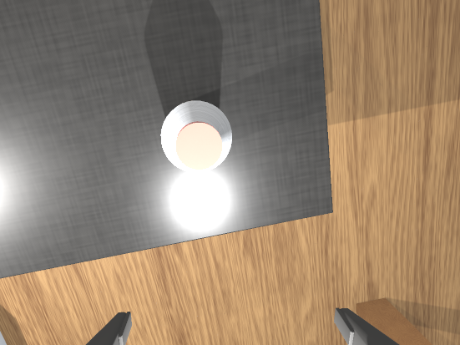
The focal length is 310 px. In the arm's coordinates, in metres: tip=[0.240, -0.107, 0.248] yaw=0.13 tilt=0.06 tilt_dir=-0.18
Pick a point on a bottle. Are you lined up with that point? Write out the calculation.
Bottle: at (196, 136)
Where the gripper would land: (202, 174)
Error right in the image ≈ -0.010 m
Error up in the image ≈ 0.062 m
Image right, in the arm's axes = (cos(yaw), sin(yaw)) = (cos(0.13), sin(0.13)) = (0.992, 0.130)
Image up, in the arm's axes = (-sin(yaw), cos(yaw)) = (-0.130, 0.992)
Move = error right × image right + error up × image up = -0.010 × (0.992, 0.130) + 0.062 × (-0.130, 0.992) = (-0.018, 0.060) m
New position = tip + move = (0.240, -0.107) + (-0.018, 0.060) = (0.222, -0.047) m
Length of the move = √((-0.018)² + 0.060²) = 0.063 m
Lined up (within 0.02 m)? 0.063 ≥ 0.02, so no
